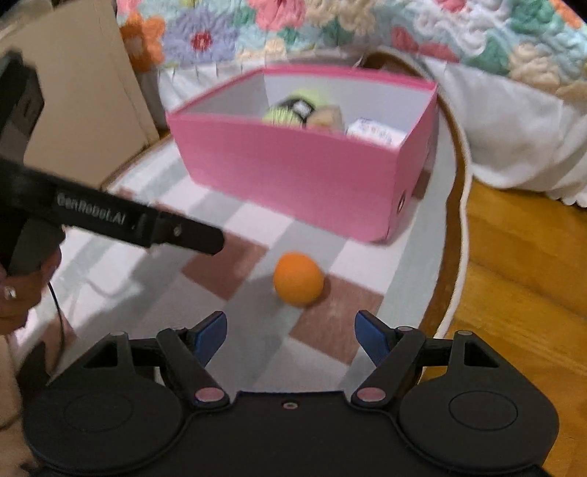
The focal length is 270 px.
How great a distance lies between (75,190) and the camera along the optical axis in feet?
0.29

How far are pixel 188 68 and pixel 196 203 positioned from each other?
342mm

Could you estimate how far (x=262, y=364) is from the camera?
0.20 metres

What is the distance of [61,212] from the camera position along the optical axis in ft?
0.28

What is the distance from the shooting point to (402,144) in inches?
6.55

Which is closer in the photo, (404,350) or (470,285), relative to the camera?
(404,350)

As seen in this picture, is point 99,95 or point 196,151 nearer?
point 196,151

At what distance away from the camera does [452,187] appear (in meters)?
0.29

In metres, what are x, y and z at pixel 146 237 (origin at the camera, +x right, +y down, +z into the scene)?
(-0.068, -0.008, 0.117)

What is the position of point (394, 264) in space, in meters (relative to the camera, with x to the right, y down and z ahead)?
(0.096, 0.010, 0.239)

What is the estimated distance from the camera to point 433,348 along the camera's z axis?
0.08 m

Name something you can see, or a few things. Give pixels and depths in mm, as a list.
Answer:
- beige board (84, 109): 337 mm
- floral quilt (367, 33): 288 mm
- orange egg-shaped sponge (298, 277): 209 mm

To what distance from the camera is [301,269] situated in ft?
0.69

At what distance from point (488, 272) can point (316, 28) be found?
0.42 m

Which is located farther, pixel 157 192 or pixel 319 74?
pixel 157 192

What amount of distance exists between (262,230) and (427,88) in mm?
273

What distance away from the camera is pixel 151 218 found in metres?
0.12

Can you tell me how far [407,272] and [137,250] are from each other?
302mm
